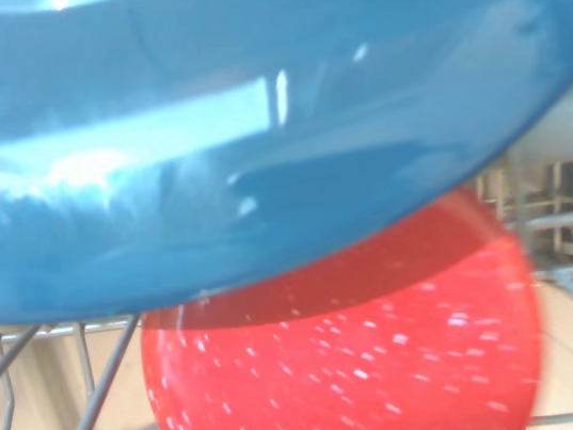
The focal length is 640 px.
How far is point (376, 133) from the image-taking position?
95 mm

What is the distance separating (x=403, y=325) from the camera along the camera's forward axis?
0.128m

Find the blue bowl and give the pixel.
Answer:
(199, 125)

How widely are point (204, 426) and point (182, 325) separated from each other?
0.066 ft

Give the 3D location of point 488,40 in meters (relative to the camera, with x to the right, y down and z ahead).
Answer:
(0.031, -0.027, 0.100)

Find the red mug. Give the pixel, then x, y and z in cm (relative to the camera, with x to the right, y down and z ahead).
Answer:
(359, 381), at (1.4, 3.3, 12.7)

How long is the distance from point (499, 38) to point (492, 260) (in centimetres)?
4.9

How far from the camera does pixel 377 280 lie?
5.11 inches

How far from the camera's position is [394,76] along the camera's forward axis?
0.097 m

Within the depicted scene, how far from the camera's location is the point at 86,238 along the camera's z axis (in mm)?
90

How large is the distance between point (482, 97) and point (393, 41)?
0.016 meters

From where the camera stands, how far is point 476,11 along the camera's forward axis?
0.100m

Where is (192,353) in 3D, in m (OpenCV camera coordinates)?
(-0.019, 0.028, 0.129)

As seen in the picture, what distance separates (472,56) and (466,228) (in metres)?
0.044

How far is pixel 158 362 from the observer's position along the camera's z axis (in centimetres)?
13.1

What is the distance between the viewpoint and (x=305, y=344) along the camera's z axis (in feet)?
0.420
